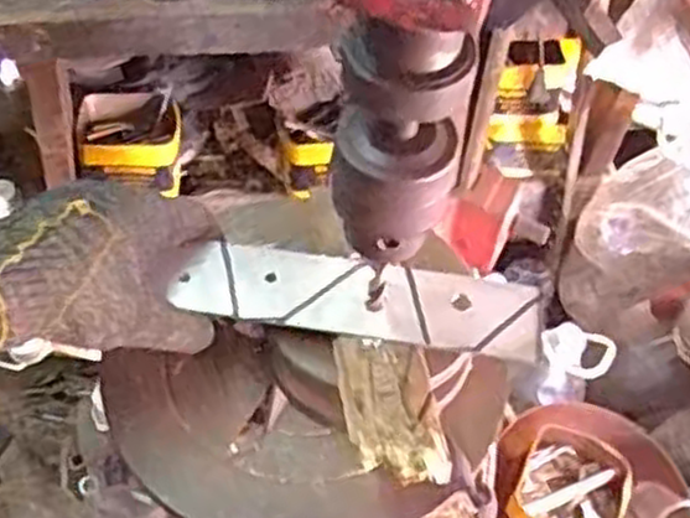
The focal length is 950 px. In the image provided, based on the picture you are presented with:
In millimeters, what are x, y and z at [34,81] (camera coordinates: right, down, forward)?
(-334, -191, 1017)

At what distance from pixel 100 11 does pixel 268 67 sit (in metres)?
0.28

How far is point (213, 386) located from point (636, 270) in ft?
2.75

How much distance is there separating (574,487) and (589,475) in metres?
0.03

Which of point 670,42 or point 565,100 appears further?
point 565,100

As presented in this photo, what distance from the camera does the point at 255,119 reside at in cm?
119.6

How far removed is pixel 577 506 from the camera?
3.356 feet

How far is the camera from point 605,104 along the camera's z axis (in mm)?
1167

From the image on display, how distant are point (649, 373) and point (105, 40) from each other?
0.78 metres

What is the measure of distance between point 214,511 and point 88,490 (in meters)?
0.72

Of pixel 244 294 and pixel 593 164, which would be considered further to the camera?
pixel 593 164

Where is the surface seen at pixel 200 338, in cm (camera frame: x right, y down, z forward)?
(-8.2, 4.5, 53.6)

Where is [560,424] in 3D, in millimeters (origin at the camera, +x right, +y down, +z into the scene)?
(240, 184, 1064)

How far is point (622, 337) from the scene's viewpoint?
1249 mm

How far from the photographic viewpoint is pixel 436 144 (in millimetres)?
414

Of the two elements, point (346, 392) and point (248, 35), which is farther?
point (248, 35)

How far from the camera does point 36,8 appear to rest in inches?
35.74

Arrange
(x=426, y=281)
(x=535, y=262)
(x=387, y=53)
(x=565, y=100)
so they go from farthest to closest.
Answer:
(x=535, y=262), (x=565, y=100), (x=426, y=281), (x=387, y=53)

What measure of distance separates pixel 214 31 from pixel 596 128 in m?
0.51

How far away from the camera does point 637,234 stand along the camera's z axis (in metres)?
1.25

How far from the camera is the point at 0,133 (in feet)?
4.18

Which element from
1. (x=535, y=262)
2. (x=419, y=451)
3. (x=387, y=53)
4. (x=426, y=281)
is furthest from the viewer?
(x=535, y=262)

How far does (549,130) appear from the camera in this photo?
1.21 metres
